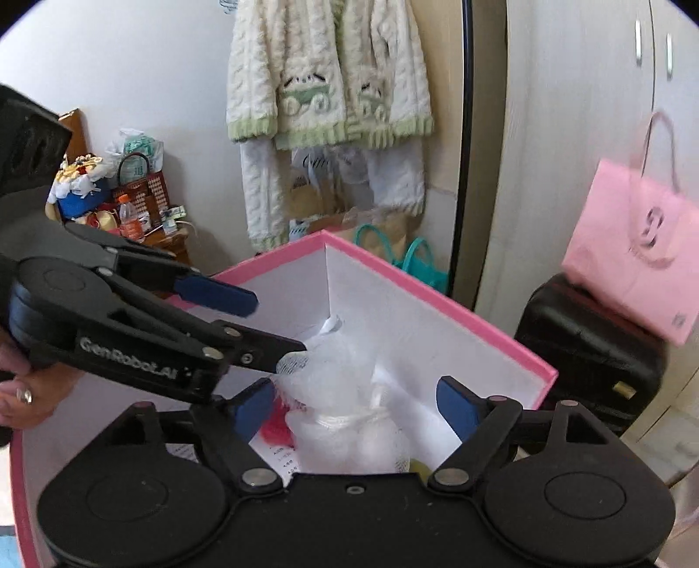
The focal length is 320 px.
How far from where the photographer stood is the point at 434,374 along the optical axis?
0.223 metres

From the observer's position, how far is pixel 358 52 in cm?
64.2

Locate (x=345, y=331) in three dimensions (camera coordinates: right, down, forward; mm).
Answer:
(-8, 20, 306)

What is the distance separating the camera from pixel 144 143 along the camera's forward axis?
0.873 m

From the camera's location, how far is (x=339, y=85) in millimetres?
657

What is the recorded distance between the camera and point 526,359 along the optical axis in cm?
15.4

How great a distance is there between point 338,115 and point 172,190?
82.3 centimetres

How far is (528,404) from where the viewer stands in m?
0.155

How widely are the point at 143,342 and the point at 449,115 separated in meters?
1.000

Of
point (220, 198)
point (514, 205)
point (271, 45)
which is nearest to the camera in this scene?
point (271, 45)

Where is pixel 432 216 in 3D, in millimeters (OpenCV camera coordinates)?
(271, -322, 1071)

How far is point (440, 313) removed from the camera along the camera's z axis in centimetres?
19.4

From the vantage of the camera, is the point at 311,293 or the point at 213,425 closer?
the point at 213,425

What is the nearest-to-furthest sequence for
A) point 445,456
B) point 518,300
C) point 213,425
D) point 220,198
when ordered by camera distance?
1. point 213,425
2. point 445,456
3. point 518,300
4. point 220,198

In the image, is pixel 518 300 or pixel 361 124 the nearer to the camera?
pixel 361 124

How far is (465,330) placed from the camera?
0.182 meters

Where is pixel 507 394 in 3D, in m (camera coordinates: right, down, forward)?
(0.089, 0.049, 0.171)

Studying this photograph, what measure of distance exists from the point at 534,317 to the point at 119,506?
67.5 cm

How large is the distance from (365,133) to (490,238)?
43.9 cm

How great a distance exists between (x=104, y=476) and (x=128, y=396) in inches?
7.73

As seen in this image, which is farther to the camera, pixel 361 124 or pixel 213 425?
pixel 361 124

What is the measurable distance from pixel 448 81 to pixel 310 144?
46.2 centimetres

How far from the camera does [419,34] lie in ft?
2.243
